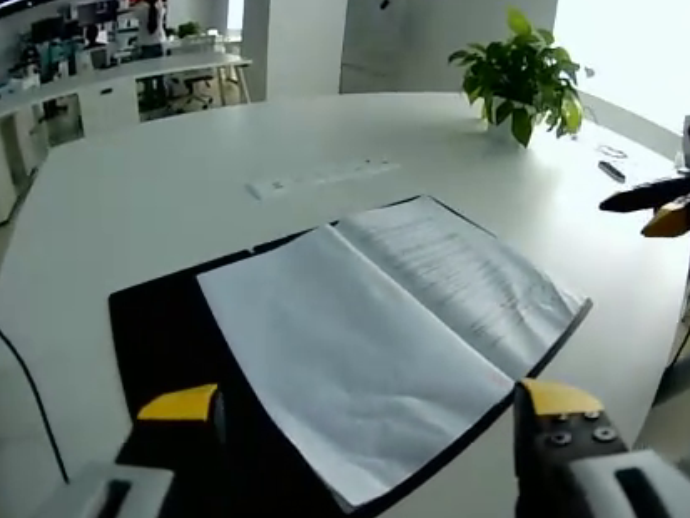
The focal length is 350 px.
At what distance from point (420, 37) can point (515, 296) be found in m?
3.077

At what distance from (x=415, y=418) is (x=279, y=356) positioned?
12.7 cm

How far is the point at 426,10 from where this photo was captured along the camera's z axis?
8.090ft

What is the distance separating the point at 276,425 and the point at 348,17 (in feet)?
12.747

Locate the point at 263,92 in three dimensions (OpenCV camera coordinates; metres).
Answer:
(-0.695, -1.352, 2.618)

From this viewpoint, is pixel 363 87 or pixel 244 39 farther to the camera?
pixel 363 87

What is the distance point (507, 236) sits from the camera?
47.8 centimetres

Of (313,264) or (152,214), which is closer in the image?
(313,264)

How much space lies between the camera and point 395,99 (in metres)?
1.162

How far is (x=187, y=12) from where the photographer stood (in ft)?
16.689

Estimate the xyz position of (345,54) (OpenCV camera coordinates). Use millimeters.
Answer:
(-29, -2231, 3396)

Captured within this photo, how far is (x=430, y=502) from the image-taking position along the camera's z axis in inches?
7.96

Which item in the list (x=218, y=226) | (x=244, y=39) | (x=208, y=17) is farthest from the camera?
(x=208, y=17)

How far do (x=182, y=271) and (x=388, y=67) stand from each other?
3309 mm

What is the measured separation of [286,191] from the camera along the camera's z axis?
0.544m

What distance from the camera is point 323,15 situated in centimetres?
241.2

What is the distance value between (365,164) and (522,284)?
38.6cm

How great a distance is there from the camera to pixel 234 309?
0.340 meters

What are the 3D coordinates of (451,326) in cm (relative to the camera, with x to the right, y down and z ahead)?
(10.2, 6.7, 32.7)

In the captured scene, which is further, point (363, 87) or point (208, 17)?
point (208, 17)

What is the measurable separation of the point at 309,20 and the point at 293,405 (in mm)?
2946

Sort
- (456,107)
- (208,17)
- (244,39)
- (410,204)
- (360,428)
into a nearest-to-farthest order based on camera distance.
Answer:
(360,428)
(410,204)
(456,107)
(244,39)
(208,17)

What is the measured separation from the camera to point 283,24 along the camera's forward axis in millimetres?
2283
